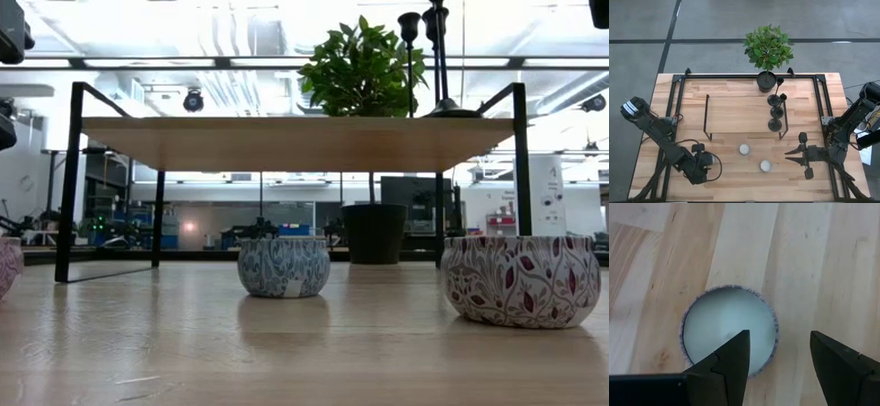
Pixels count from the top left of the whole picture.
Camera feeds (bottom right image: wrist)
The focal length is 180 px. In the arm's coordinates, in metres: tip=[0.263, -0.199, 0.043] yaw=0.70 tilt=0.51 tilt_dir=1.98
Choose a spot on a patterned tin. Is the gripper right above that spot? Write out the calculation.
Patterned tin: at (728, 328)
Going straight down, the gripper lands at: (771, 336)
Offset right in the image ≈ -0.032 m
Offset up in the image ≈ 0.006 m
Image right, in the arm's axes = (cos(yaw), sin(yaw)) = (cos(0.70), sin(0.70)) = (0.765, 0.644)
Image up, in the arm's axes = (-sin(yaw), cos(yaw)) = (-0.644, 0.765)
Move = offset right × image right + offset up × image up = -0.032 × (0.765, 0.644) + 0.006 × (-0.644, 0.765) = (-0.028, -0.016) m
Target = tip + move = (0.263, -0.199) + (-0.028, -0.016) = (0.235, -0.215) m
Length of the move = √((-0.028)² + (-0.016)²) = 0.032 m
Lined up (within 0.02 m)? 0.032 ≥ 0.02, so no
